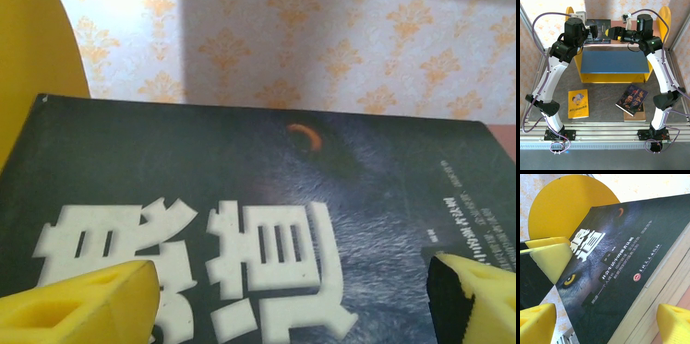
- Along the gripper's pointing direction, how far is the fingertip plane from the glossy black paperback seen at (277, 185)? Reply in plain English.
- Still 48 mm.
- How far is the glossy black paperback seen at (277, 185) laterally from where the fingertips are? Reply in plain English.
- It comes to 7 mm left.
